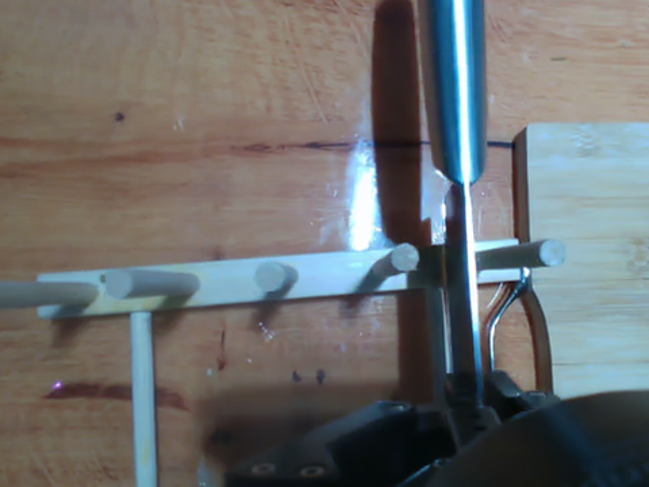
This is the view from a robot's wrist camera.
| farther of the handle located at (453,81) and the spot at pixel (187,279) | The spot at pixel (187,279) |
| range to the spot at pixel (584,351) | 27.0 cm |
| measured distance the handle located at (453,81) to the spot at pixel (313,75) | 12.4 cm |
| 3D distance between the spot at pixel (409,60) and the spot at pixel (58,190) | 17.6 cm |
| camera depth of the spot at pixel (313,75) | 29.8 cm |
